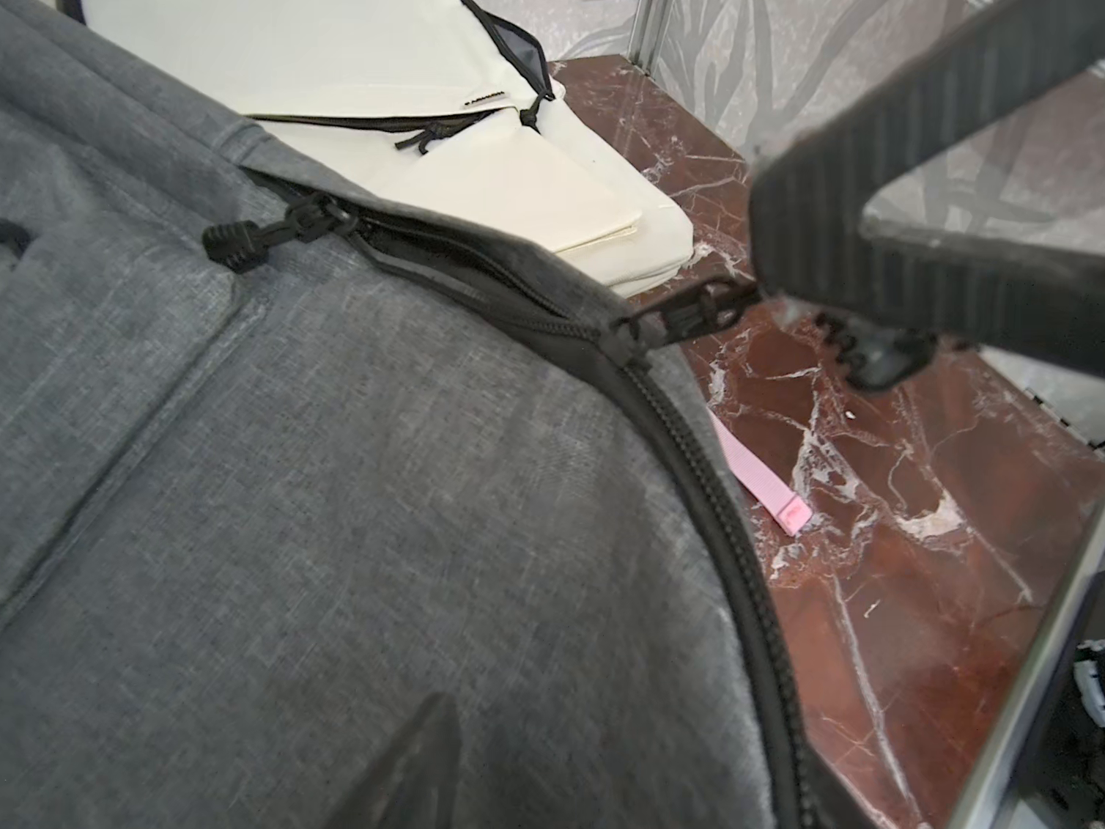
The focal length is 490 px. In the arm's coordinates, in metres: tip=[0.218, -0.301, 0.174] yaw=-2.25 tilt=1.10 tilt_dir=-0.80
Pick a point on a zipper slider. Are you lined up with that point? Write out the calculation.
Zipper slider: pixel (236, 242)
Where the gripper would land if lowered vertically: (514, 773)
Gap right in the image ≈ -0.112 m
Gap up in the image ≈ 0.120 m
Image right, in the arm's axes = (cos(yaw), sin(yaw)) = (cos(-2.25), sin(-2.25)) = (-0.628, -0.778)
Image up, in the arm's axes = (-sin(yaw), cos(yaw)) = (0.778, -0.628)
Move = gap right * image right + gap up * image up = -0.112 * (-0.628, -0.778) + 0.120 * (0.778, -0.628) = (0.164, 0.012) m
Goal = tip + move = (0.218, -0.301) + (0.164, 0.012) = (0.382, -0.289) m
Length of the move = sqrt(0.164^2 + 0.012^2) = 0.164 m
Lined up (within 0.02 m)? 0.164 >= 0.02, so no
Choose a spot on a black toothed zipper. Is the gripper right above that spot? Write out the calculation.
Black toothed zipper: pixel (373, 227)
Where the gripper would land if lowered vertically: (514, 773)
Gap right in the image ≈ -0.072 m
Gap up in the image ≈ 0.126 m
Image right, in the arm's axes = (cos(yaw), sin(yaw)) = (cos(-2.25), sin(-2.25)) = (-0.628, -0.778)
Image up, in the arm's axes = (-sin(yaw), cos(yaw)) = (0.778, -0.628)
Move = gap right * image right + gap up * image up = -0.072 * (-0.628, -0.778) + 0.126 * (0.778, -0.628) = (0.143, -0.023) m
Goal = tip + move = (0.218, -0.301) + (0.143, -0.023) = (0.361, -0.324) m
Length of the move = sqrt(0.143^2 + (-0.023)^2) = 0.145 m
Lined up (within 0.02 m)? 0.145 >= 0.02, so no
